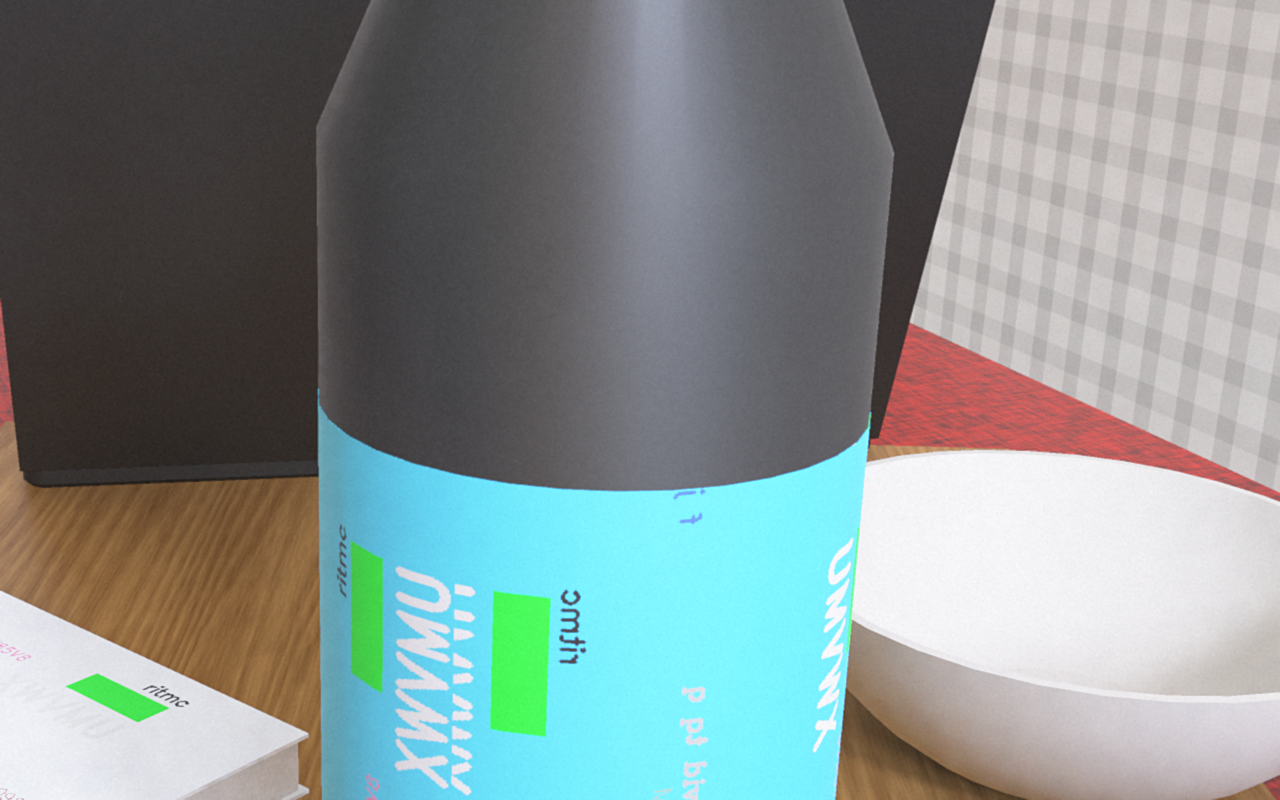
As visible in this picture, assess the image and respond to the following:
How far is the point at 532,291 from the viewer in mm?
199

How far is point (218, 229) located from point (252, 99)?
0.048 metres

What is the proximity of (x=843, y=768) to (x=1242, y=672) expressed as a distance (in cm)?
12.0

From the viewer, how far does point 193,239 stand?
0.557m

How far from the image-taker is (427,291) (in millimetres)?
204

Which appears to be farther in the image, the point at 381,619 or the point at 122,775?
the point at 122,775

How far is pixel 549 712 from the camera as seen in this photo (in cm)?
21.5

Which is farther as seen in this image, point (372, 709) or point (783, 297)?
point (372, 709)

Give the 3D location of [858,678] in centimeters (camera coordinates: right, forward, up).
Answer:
(5.3, 41.9, -6.7)

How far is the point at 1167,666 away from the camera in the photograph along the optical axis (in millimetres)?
493

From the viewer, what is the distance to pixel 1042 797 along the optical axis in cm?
41.5

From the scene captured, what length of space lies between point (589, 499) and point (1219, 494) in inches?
13.67

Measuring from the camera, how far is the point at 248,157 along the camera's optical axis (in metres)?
0.543

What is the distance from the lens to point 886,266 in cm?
62.4

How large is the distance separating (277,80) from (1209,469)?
392 mm

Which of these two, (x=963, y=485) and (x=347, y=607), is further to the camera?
(x=963, y=485)

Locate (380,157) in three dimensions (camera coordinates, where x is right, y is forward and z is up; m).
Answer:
(-0.031, 0.204, 0.029)
